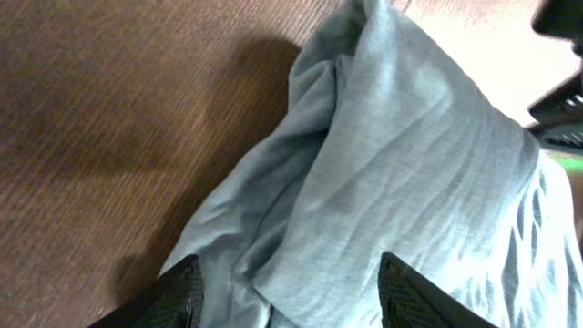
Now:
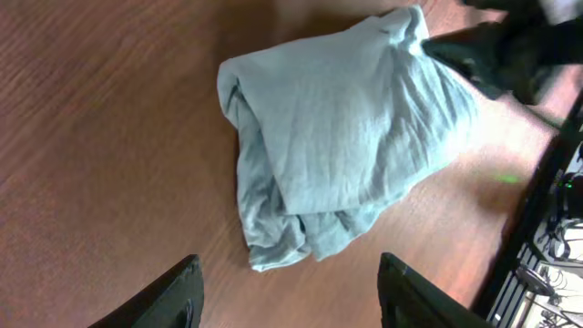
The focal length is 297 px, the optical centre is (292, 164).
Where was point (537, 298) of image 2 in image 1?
out of view
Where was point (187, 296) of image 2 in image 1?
on the gripper
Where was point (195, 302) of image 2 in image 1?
on the gripper
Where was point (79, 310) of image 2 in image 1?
out of view
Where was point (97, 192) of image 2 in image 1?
out of view
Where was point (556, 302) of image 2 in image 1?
out of view
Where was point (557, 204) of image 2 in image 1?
out of view
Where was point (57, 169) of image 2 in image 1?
out of view
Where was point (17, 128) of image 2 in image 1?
out of view
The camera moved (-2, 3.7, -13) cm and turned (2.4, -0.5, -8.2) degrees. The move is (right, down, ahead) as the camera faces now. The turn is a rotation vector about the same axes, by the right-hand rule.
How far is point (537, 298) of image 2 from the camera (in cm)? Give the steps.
In image 1: out of view, so can't triangulate
Depth ≈ 42.1 cm
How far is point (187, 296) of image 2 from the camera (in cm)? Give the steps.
In image 1: it moves with the camera, so can't triangulate
Depth ≈ 8.1 cm
